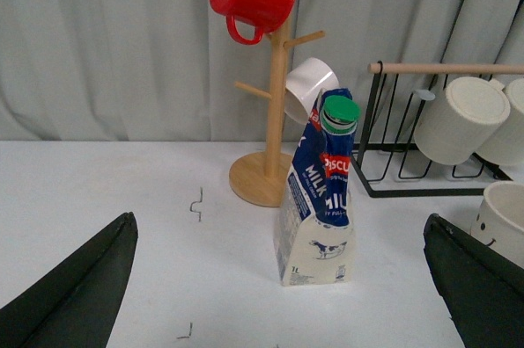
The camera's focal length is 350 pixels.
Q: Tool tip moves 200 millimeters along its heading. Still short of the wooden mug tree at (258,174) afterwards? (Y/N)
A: Y
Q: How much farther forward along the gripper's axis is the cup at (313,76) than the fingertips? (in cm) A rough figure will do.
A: 37
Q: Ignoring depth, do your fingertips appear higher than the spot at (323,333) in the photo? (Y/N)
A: Y
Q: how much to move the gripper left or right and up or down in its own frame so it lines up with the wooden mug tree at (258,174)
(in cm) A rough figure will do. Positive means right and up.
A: [2, -24]
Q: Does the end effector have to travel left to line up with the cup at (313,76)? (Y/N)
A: N
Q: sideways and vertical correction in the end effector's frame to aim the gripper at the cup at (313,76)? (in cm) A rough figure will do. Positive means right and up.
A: [9, -9]
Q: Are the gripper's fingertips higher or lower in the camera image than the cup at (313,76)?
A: lower
